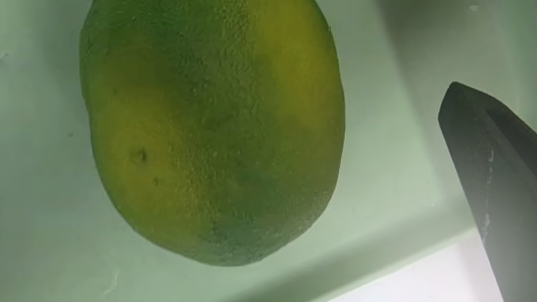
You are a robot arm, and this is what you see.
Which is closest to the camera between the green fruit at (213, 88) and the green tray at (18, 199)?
the green fruit

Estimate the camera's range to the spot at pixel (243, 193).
~13.0 cm

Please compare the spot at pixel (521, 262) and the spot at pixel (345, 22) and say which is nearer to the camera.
the spot at pixel (521, 262)

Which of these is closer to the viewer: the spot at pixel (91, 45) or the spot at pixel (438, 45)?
the spot at pixel (91, 45)

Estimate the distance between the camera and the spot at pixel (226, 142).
~12.5 cm

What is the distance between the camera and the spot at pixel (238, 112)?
~12.4 cm

